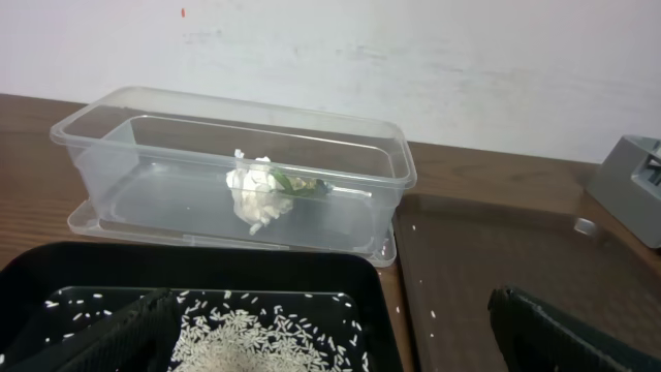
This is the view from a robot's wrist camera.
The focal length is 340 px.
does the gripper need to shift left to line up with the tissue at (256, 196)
Yes.
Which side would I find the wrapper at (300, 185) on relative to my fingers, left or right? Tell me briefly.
left
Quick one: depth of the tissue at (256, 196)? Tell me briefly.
I'd estimate 30.9 cm.
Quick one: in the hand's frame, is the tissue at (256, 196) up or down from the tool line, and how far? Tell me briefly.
You'd move 7.2 cm down.
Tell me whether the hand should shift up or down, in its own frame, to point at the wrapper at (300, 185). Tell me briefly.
You'd move down.
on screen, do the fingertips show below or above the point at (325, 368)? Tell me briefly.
The fingertips appear above the point at (325, 368) in the picture.
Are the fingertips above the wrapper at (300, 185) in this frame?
No.
